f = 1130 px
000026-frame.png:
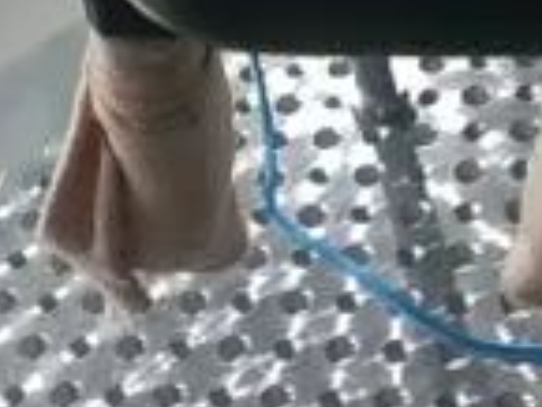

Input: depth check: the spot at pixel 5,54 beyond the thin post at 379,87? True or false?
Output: true
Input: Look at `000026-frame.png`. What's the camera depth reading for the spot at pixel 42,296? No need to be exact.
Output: 0.31m
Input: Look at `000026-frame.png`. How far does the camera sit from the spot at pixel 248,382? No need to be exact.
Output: 0.28m
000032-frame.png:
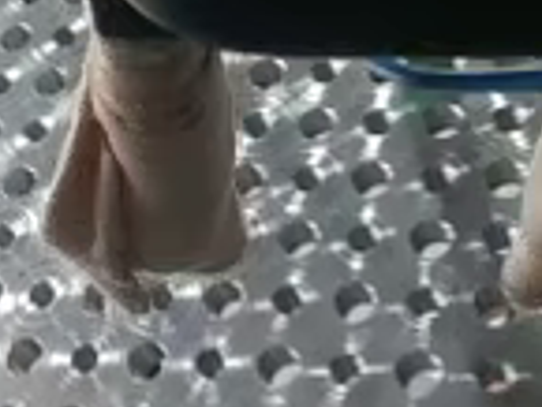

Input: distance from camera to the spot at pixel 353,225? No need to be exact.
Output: 0.23m
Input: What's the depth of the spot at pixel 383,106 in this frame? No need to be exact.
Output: 0.24m
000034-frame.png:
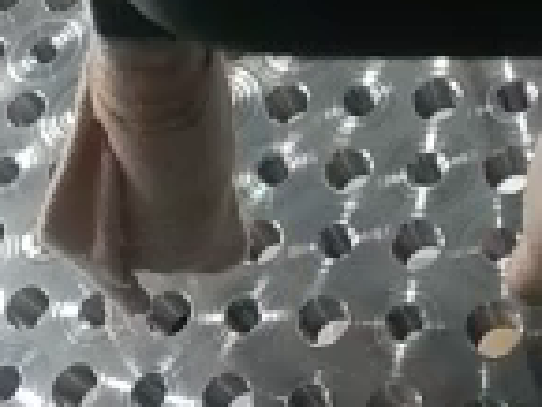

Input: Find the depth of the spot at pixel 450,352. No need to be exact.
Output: 0.17m
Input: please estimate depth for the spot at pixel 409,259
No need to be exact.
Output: 0.19m
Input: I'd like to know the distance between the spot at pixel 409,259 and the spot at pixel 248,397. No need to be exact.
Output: 0.03m
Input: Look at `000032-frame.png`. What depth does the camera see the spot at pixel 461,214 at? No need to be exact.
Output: 0.23m
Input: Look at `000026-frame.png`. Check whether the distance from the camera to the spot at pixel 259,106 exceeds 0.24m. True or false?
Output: true
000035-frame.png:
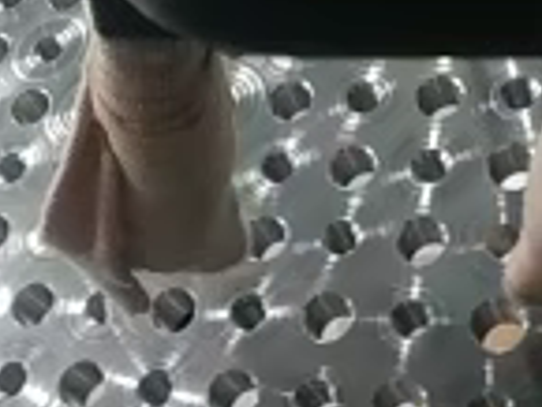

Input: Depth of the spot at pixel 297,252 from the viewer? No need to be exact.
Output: 0.19m
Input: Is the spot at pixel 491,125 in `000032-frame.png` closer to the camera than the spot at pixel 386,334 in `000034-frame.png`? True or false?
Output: false
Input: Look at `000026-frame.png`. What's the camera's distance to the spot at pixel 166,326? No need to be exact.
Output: 0.29m
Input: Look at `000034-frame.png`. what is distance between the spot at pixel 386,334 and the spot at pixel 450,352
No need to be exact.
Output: 0.01m
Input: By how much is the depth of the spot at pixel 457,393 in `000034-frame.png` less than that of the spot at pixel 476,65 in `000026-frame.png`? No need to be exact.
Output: 0.16m
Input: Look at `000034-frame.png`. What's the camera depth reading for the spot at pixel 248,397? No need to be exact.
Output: 0.18m
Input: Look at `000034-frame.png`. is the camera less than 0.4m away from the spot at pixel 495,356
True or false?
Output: true
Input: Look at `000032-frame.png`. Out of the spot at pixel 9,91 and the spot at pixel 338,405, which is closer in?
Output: the spot at pixel 338,405
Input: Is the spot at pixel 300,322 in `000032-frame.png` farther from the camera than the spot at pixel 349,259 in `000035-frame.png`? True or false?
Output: true
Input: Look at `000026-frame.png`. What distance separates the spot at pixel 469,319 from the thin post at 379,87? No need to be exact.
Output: 0.08m
